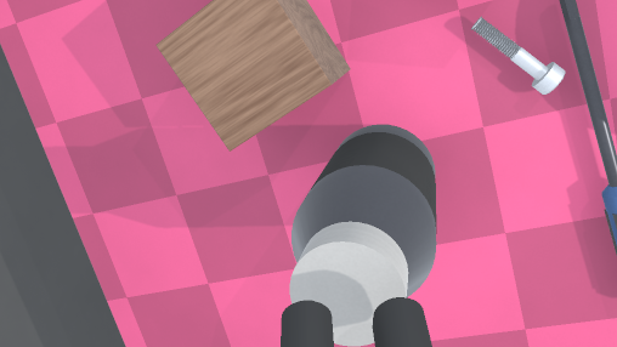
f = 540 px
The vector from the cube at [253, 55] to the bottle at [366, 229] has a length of 3.0 in.
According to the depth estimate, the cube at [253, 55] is 7.2 in from the camera.
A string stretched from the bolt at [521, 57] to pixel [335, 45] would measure 2.8 in.
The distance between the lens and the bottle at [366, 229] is 5.6 in.
